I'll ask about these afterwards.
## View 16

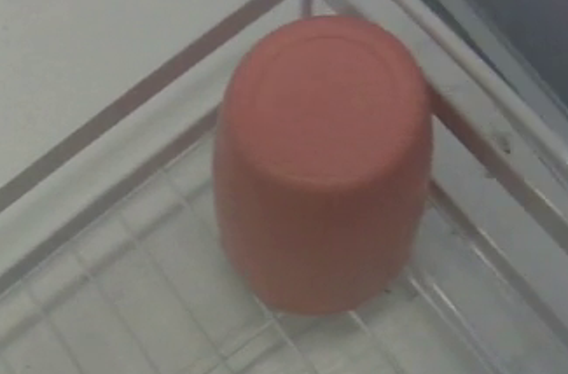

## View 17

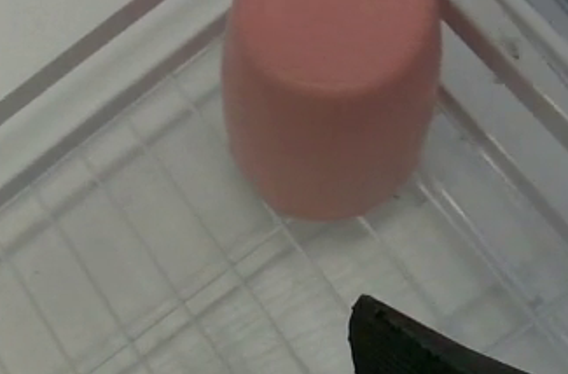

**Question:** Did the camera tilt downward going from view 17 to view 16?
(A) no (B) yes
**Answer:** A

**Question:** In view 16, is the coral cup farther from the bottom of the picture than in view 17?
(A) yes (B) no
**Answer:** B

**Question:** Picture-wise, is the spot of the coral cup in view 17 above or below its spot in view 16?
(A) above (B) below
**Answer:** A

